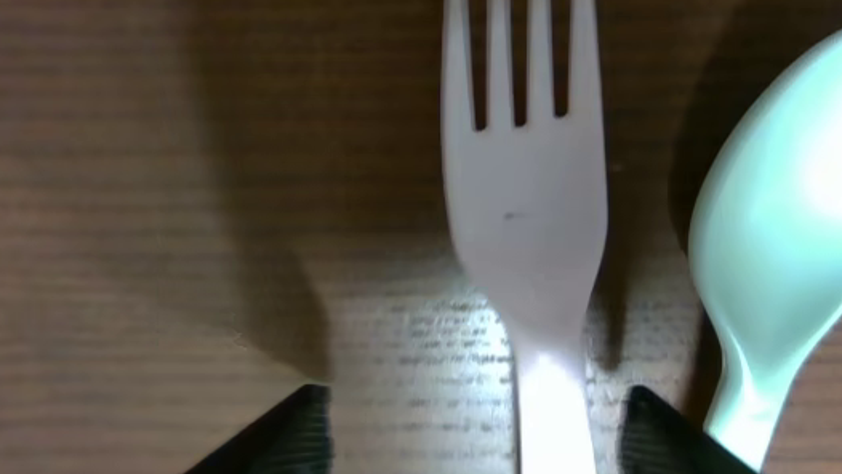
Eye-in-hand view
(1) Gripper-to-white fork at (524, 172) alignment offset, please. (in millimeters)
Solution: 10 right; 44 up
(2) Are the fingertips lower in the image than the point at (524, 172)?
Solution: yes
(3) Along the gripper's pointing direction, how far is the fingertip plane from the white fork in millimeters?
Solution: 9
